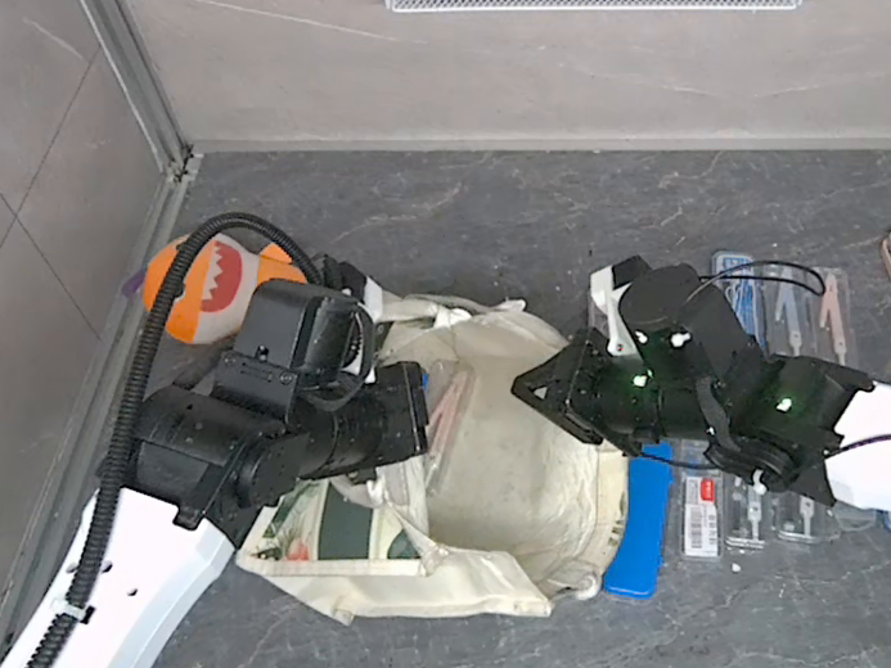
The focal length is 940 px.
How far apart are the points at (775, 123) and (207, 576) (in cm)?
94.3
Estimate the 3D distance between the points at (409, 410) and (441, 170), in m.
0.609
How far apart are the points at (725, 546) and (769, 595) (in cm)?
5.7
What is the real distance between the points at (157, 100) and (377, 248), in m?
0.353
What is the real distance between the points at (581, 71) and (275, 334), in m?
0.708
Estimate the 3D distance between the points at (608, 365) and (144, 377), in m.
0.317
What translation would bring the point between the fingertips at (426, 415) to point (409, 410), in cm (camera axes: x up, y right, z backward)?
2.5, 0.6, 10.7
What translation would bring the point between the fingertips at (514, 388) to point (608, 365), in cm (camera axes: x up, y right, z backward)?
3.0, 7.4, 7.6
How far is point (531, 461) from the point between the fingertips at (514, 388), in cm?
15.4
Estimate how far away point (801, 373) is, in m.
0.602
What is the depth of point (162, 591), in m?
0.451
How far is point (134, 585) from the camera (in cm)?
44.5
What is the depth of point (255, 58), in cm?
117.3
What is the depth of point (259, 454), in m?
0.494
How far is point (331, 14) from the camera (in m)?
1.108
